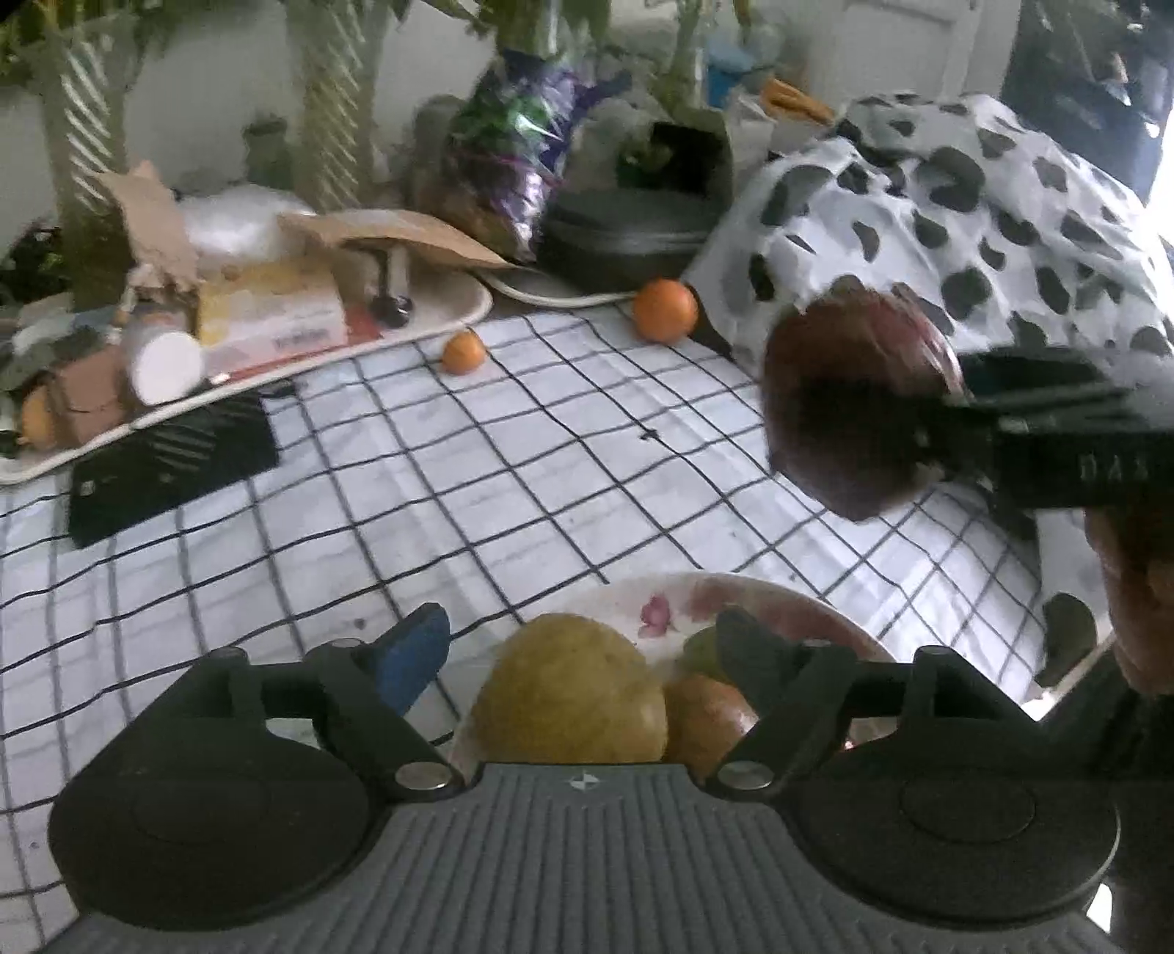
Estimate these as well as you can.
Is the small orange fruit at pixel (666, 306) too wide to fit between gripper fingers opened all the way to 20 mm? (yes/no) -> yes
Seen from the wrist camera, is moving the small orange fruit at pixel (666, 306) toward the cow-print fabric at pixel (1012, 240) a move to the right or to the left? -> right
